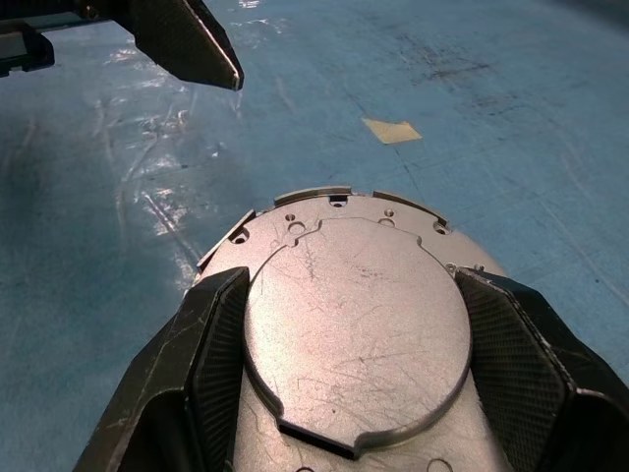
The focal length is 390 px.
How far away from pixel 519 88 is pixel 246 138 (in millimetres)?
189

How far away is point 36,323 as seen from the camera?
142 mm

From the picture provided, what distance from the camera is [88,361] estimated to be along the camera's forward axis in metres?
0.134

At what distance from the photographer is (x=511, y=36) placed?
0.320 m

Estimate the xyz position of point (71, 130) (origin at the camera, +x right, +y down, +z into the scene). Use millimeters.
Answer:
(-135, -61, 213)

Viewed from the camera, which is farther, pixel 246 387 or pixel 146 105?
pixel 146 105

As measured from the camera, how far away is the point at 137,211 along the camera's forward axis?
0.176m

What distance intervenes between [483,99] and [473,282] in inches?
7.87

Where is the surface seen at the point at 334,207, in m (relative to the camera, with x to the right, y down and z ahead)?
(0.007, -0.010, 0.124)

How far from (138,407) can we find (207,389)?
0.49 inches

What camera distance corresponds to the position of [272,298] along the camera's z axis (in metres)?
0.096

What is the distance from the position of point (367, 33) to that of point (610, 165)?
0.659 ft

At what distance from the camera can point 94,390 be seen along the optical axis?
5.05 inches

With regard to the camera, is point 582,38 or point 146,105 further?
point 582,38

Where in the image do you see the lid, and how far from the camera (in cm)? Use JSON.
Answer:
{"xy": [358, 324], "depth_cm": 9.1}

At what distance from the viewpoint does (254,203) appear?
0.599 feet

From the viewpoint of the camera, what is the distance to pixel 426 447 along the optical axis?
0.078m

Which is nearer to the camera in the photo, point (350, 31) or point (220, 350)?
point (220, 350)
